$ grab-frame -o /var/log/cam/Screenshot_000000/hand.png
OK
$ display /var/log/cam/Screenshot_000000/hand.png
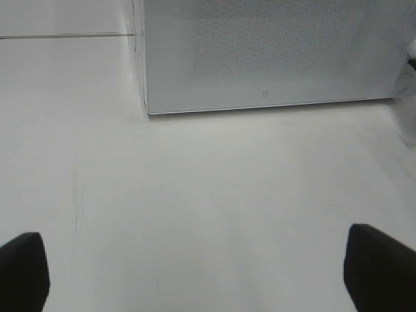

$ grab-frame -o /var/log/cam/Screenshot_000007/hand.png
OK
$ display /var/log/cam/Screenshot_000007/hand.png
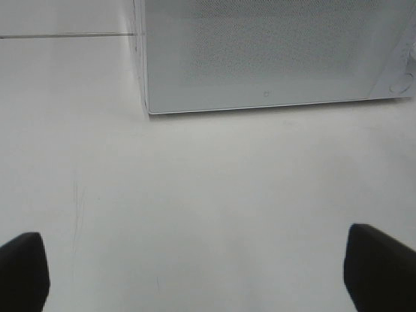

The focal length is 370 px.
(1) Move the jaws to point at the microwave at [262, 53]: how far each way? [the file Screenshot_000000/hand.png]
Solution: Right by 8.8 centimetres, up by 3.5 centimetres
